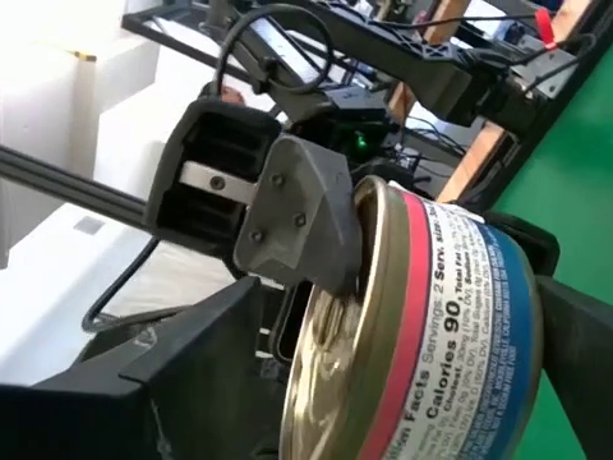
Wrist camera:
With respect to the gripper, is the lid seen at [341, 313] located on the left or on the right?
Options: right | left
left
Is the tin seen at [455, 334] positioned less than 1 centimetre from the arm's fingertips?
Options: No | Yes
No
